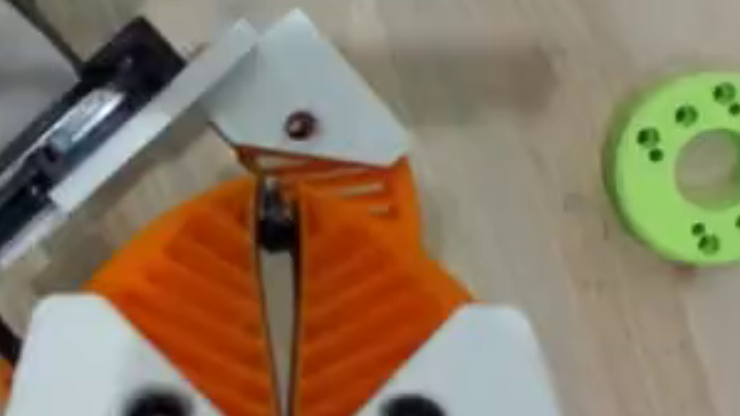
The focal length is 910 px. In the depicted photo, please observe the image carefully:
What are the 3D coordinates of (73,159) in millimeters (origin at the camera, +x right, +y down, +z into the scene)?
(-79, -13, 233)

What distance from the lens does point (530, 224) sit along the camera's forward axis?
0.447 metres

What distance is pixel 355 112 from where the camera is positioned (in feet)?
0.849

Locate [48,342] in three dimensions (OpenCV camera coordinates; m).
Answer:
(-0.053, 0.022, 0.145)

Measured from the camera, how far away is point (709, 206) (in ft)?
1.429

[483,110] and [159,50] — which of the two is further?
[483,110]

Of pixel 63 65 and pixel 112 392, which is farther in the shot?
pixel 63 65

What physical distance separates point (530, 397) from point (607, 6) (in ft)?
1.075

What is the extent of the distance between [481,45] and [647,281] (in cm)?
13.9

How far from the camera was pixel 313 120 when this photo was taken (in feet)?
0.845

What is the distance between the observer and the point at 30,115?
0.229 meters

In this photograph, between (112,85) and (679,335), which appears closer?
(112,85)

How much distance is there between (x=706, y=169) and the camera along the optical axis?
447 mm

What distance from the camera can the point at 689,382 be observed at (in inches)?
18.36

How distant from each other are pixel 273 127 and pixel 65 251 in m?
0.220

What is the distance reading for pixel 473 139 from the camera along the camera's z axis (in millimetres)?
438

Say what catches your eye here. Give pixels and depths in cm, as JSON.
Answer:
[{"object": "holder", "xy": [38, 169], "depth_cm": 23.4}]

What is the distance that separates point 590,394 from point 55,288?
269 millimetres
